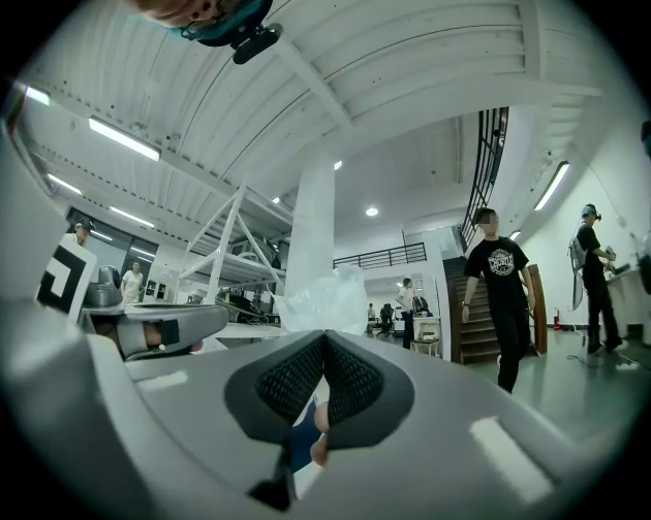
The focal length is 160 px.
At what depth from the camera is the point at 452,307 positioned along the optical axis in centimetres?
178.0

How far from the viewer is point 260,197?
39.20 inches

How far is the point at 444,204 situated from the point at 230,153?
262.06 inches

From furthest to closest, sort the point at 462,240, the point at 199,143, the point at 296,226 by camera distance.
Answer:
the point at 462,240 > the point at 199,143 > the point at 296,226

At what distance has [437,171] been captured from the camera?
14.042 feet

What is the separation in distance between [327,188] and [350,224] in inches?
246.49

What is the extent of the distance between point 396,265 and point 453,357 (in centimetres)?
413.0

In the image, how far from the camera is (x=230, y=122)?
116.3 centimetres

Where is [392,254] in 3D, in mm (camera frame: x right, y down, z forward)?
(2642, -220, 5928)

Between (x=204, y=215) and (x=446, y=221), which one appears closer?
(x=204, y=215)

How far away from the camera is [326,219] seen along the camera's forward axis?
3.860 ft

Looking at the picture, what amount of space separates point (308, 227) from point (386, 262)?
18.056 feet

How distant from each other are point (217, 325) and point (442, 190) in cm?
720.2

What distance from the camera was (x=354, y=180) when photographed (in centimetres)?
497.8

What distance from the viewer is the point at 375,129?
1.10 m

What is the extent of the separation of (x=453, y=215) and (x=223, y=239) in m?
7.23

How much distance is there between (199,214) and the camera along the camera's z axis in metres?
2.77

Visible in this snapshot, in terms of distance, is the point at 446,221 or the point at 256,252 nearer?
the point at 256,252

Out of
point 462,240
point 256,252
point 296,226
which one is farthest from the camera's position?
point 462,240

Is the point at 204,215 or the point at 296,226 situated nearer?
the point at 296,226

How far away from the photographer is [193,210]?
104.03 inches

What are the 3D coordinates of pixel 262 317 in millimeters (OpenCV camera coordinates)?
(-544, 501, 1275)

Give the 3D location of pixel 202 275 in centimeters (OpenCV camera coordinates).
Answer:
(-130.2, 17.5, 140.9)
